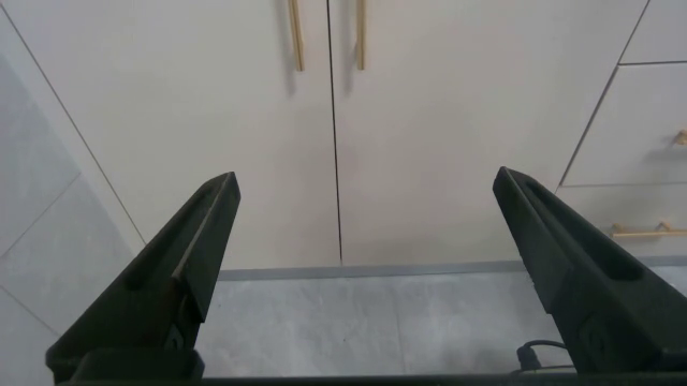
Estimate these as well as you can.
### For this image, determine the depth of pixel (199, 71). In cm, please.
47.2

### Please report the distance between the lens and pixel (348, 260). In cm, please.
75.1

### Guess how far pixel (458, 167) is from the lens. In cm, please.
59.6

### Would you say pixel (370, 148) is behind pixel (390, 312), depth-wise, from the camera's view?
No

